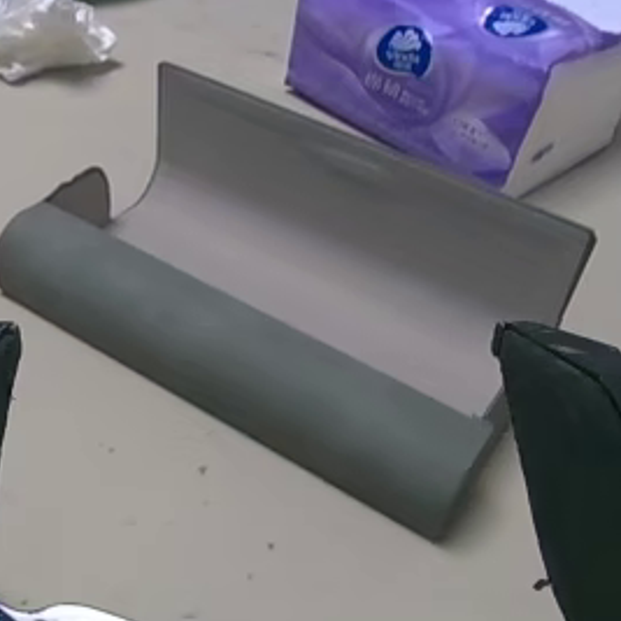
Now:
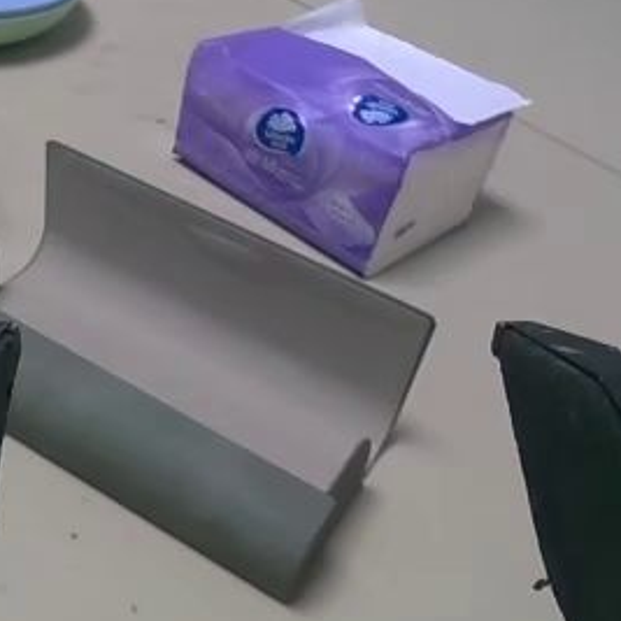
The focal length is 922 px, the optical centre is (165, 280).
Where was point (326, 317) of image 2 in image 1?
[468, 239]
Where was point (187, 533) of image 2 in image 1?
[324, 468]
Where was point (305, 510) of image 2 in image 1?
[457, 440]
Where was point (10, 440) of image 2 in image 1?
[127, 376]
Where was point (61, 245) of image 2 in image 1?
[176, 176]
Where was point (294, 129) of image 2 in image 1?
[419, 46]
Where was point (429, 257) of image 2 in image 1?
[568, 183]
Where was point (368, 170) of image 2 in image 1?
[503, 87]
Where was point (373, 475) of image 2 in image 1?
hidden
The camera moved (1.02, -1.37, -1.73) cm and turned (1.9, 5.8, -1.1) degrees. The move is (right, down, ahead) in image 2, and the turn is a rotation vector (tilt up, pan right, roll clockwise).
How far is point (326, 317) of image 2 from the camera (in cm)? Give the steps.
Match in image 1: (468, 239)
Lens distortion: small
Without the rotation = (468, 239) rotated by (-1.9, -5.8, 1.1) degrees = (368, 275)
Disparity in x = 368 - 326 = 42 px
Pixels from centre = 368 - 165 = 203 px
Depth = (focal length * move right - pixels from centre * move ahead) / disparity = (922 * 1.02 - 203 * (-1.73)) / 42 = (940.44 - (-351.19)) / 42 = 1291.63 / 42 = 30.8 cm
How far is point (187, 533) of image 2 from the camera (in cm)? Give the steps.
Match in image 1: (324, 468)
Lens distortion: small
Without the rotation = (324, 468) rotated by (-1.9, -5.8, 1.1) degrees = (226, 500)
Disparity in x = 226 - 187 = 39 px
Pixels from centre = 226 - 165 = 61 px
Depth = (focal length * move right - pixels from centre * move ahead) / disparity = (922 * 1.02 - 61 * (-1.73)) / 39 = (940.44 - (-105.53)) / 39 = 1045.97 / 39 = 26.8 cm
